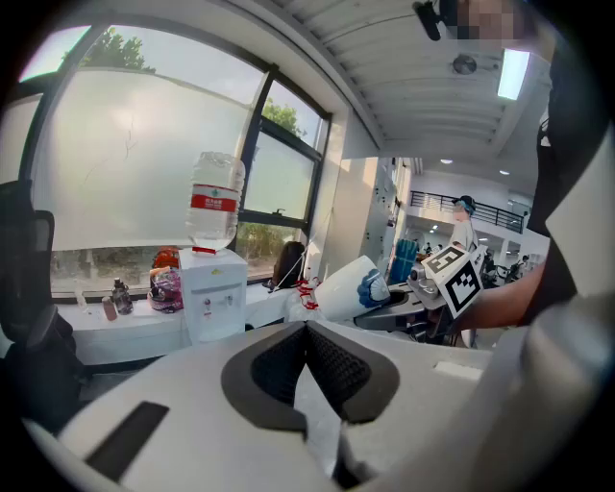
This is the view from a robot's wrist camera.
closest between the surface at (382, 289) and the surface at (311, 129) ... The surface at (382, 289)
closest between the surface at (256, 184) and the surface at (233, 255) ... The surface at (233, 255)
closest between the surface at (235, 273) and the surface at (189, 281) ... The surface at (189, 281)
